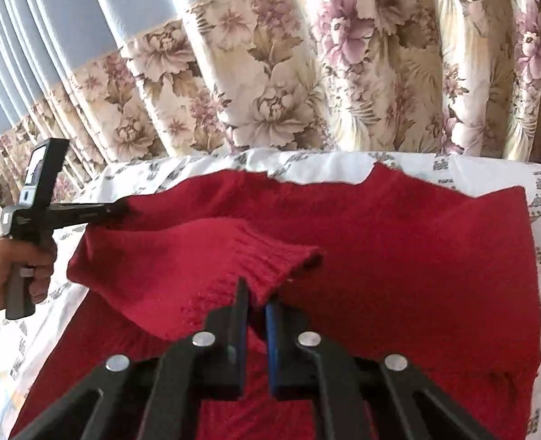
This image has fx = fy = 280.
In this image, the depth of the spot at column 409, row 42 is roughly 0.375 m.
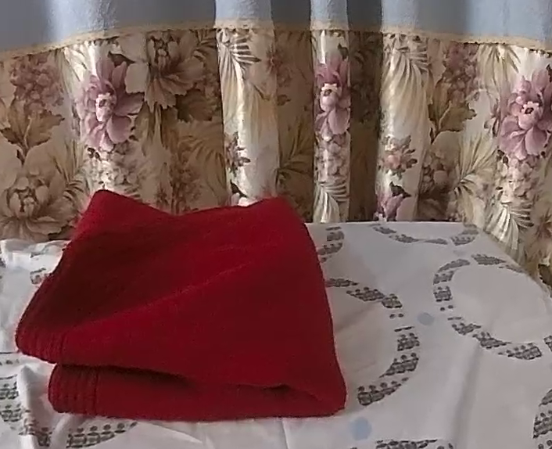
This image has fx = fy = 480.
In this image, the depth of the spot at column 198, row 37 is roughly 0.703 m.
